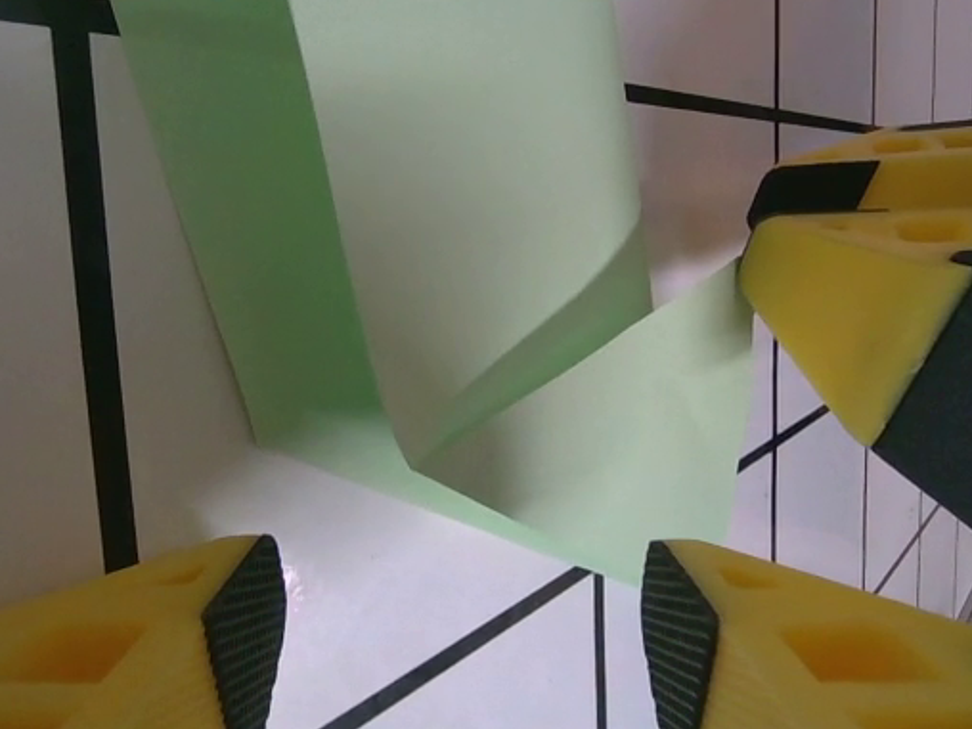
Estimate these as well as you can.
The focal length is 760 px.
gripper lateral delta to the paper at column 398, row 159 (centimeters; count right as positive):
-1.0
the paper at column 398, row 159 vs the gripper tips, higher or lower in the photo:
higher
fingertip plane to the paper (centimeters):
4.4
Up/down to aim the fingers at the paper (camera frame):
up
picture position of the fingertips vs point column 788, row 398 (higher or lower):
lower
